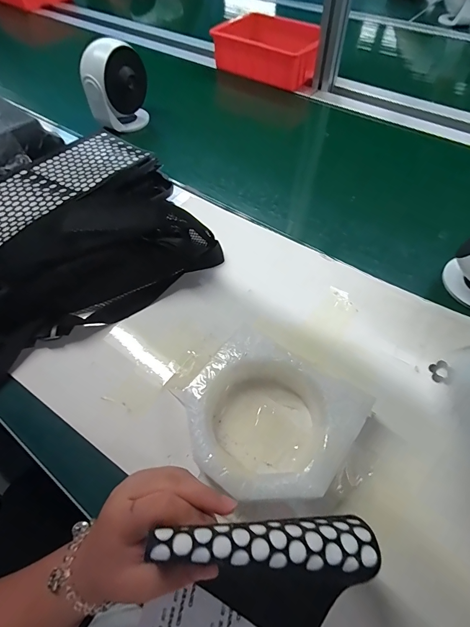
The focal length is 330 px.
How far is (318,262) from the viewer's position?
445mm

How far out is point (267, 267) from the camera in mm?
442

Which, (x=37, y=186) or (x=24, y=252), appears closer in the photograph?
(x=24, y=252)

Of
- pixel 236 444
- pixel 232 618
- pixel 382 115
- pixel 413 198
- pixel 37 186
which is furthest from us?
pixel 413 198

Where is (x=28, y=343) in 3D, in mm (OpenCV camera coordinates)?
(-228, 33, 369)

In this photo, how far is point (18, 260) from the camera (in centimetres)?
37.5

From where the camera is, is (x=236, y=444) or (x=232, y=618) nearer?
(x=232, y=618)

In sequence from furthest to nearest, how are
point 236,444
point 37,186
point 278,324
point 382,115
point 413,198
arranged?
point 413,198
point 382,115
point 37,186
point 278,324
point 236,444

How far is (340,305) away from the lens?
408 mm

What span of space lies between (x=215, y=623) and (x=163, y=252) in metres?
0.351

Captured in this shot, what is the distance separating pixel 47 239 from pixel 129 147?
235 millimetres

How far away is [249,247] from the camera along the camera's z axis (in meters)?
0.456

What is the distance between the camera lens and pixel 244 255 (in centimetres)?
45.0

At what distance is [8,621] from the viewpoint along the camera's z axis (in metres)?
0.253

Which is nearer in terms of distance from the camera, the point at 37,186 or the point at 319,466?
the point at 319,466

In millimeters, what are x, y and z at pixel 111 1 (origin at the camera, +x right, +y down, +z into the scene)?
(-434, -1096, 1171)

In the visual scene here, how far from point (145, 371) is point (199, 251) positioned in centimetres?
15.6

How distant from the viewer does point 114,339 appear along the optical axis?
1.237ft

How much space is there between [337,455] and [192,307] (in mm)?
225

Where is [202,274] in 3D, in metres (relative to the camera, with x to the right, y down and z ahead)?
(-0.042, -0.051, 0.436)

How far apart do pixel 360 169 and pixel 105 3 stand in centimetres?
110.1

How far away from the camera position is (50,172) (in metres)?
0.490

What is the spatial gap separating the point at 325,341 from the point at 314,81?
64.7 cm
